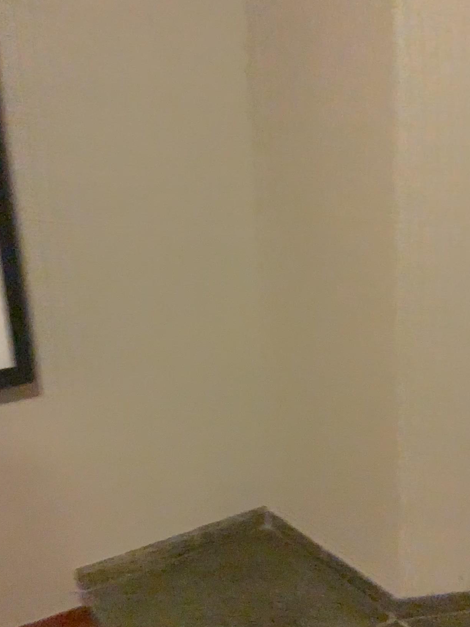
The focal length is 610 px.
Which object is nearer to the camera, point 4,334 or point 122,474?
point 4,334

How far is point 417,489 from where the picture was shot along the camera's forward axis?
169 centimetres

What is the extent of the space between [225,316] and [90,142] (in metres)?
0.70

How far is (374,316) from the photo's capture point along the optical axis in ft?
5.43

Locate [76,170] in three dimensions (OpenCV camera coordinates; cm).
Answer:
(-45, -41, 175)

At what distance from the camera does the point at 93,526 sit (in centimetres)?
197

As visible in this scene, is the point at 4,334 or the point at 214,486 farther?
the point at 214,486

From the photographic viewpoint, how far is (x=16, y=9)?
160 cm

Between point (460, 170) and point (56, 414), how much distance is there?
1326 millimetres

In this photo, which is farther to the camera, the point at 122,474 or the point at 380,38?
the point at 122,474

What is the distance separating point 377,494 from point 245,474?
0.56 metres

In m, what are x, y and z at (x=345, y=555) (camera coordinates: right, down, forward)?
(0.34, 0.75, 1.89)

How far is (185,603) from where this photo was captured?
1.84m

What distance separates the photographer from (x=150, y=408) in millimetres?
2002

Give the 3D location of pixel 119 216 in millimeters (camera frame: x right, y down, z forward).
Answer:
(-346, -291, 1837)

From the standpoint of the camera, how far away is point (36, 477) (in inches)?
73.1

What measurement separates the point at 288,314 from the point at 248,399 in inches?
13.4

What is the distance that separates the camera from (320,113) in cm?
164

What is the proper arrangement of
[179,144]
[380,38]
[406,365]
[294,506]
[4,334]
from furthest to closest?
[294,506] → [179,144] → [4,334] → [406,365] → [380,38]

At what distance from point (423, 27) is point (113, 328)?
118 cm

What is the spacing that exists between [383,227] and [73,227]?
876mm

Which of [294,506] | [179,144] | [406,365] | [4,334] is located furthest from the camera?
[294,506]

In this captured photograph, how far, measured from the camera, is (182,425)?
207 cm
